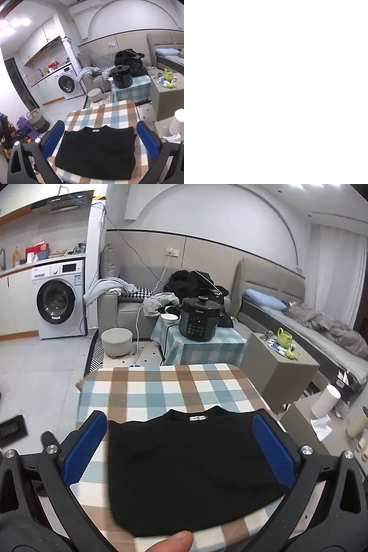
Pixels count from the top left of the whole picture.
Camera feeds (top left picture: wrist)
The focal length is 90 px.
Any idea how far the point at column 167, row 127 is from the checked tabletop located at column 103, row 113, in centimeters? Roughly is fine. Approx. 55 centimeters.
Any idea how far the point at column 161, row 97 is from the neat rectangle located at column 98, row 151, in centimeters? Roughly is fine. Approx. 71 centimeters.
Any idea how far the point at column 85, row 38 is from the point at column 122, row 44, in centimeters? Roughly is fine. Approx. 115 centimeters.
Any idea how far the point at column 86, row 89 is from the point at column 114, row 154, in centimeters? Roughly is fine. Approx. 182 centimeters.
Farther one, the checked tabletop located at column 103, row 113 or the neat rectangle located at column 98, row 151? The checked tabletop.
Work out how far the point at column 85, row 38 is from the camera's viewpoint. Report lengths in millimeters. Approx. 2352 millimeters.
